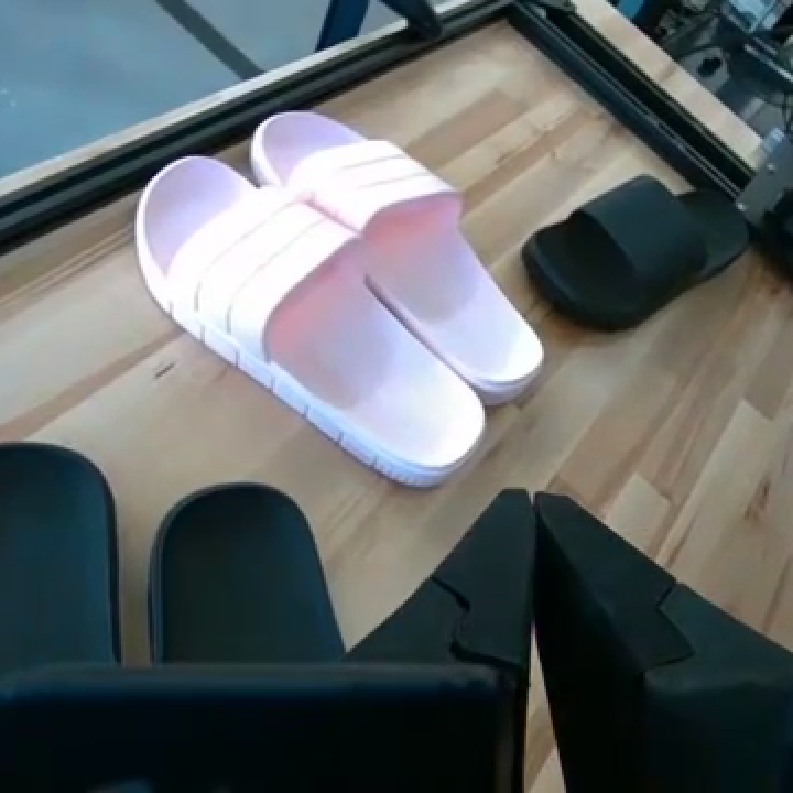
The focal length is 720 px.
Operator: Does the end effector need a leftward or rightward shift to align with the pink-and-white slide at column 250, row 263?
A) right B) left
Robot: B
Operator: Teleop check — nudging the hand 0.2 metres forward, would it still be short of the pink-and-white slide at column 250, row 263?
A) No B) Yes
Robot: B
